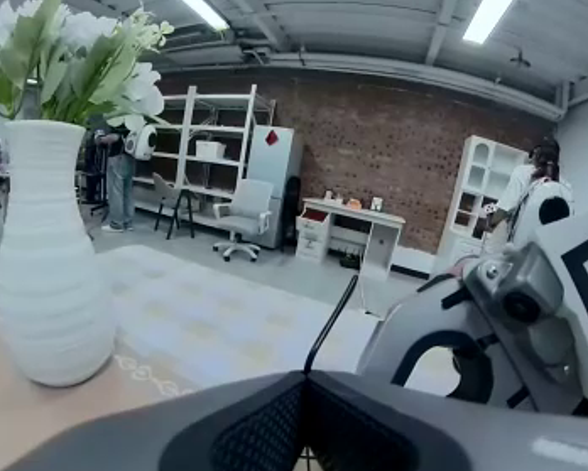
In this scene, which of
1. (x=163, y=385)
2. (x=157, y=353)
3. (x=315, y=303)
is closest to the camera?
(x=163, y=385)

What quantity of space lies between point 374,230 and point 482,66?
8.511 feet

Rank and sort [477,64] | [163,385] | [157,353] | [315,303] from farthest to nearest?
1. [477,64]
2. [315,303]
3. [157,353]
4. [163,385]

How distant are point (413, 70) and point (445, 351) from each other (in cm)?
352.7

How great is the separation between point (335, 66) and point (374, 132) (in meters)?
1.02

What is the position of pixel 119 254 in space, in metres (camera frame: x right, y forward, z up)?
(-0.330, 0.427, -0.033)

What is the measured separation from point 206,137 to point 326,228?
2197 millimetres

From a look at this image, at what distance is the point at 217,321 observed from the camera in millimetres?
300

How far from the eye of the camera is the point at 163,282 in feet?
1.20

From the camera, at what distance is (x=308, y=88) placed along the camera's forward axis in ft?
10.95

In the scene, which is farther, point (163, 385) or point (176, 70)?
point (176, 70)

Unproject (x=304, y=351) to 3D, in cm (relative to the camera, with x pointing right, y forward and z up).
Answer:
(1.2, 27.3, -13.4)

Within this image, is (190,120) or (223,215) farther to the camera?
(190,120)

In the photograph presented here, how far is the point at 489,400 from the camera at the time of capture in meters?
0.10

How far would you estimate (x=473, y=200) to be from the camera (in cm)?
284.7

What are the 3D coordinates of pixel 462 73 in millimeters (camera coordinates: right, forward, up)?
(2106, 2554, 2088)

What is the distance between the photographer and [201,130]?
336.7 cm

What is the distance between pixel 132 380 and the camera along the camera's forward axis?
0.608 ft

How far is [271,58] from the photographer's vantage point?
3.12 metres

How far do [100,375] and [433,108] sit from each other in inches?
152.77

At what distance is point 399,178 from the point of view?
321.6 cm

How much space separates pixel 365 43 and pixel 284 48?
3.595 feet
